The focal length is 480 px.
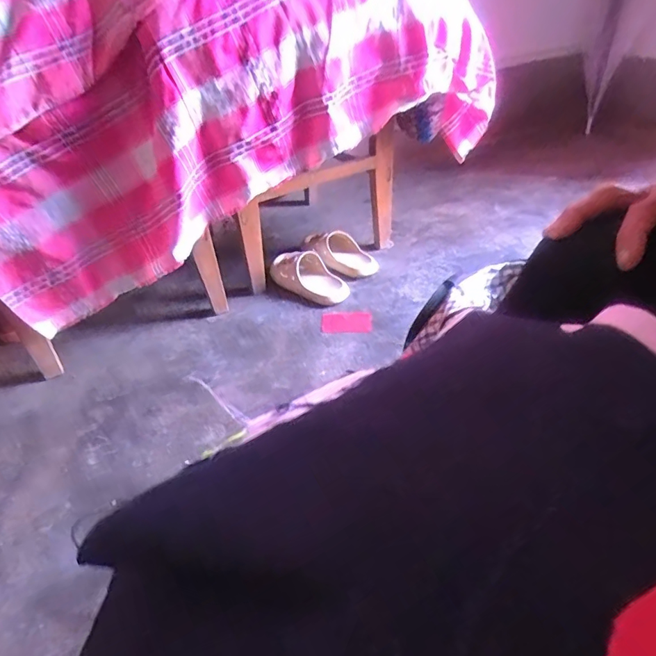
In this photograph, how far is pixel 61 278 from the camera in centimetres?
81.9

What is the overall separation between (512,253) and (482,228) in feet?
0.472

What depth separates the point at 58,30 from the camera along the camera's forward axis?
2.227 ft

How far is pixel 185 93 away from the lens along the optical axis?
72.1 centimetres

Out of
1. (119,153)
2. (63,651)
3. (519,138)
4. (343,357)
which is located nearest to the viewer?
(63,651)

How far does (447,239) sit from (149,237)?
73.9 cm

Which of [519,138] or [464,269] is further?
[519,138]

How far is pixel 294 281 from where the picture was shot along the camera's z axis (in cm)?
107.3

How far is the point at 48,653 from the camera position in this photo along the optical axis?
0.563 m

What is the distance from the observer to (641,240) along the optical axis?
1.053 ft

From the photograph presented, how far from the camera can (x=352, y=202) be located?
4.461 ft

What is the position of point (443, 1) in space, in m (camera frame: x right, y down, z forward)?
(0.203, -0.578, 0.849)

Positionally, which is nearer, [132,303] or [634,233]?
[634,233]

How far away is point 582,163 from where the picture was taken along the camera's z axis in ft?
5.460

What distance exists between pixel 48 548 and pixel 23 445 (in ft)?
0.656

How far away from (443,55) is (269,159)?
0.367 m

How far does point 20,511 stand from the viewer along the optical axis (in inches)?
27.58

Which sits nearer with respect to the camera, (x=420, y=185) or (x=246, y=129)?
(x=246, y=129)

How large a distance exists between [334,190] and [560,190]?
25.21 inches

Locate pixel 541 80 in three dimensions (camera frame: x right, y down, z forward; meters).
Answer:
(0.733, -0.850, 1.649)

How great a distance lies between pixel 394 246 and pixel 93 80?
749mm

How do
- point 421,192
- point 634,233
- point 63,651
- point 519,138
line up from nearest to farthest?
point 634,233, point 63,651, point 421,192, point 519,138

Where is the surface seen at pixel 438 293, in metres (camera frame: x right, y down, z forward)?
(0.169, -0.052, 0.731)
